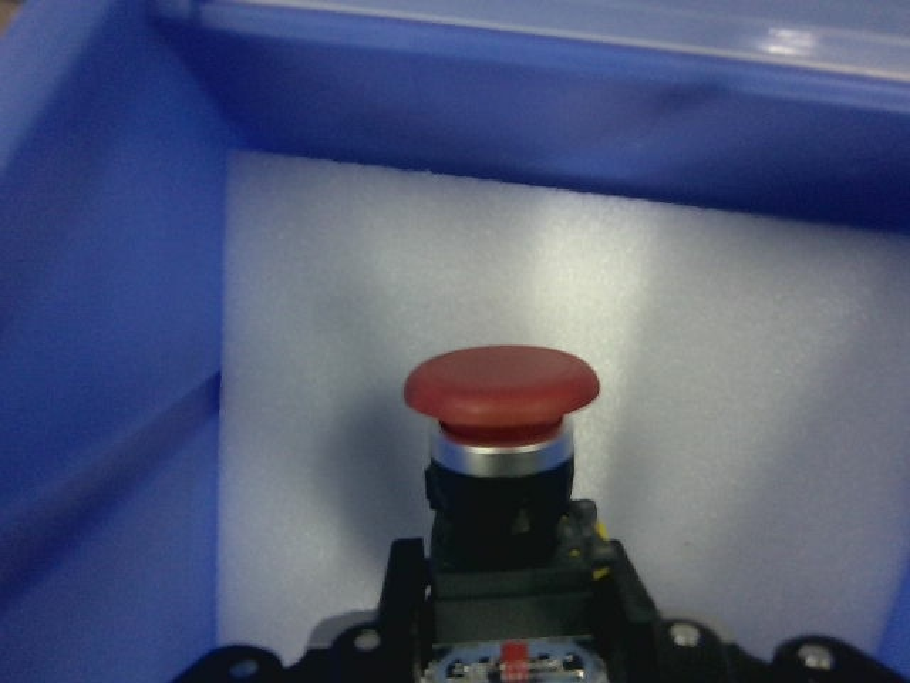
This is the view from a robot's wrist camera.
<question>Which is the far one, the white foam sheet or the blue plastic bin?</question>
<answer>white foam sheet</answer>
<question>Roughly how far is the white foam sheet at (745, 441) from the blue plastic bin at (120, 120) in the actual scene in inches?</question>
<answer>5.8</answer>
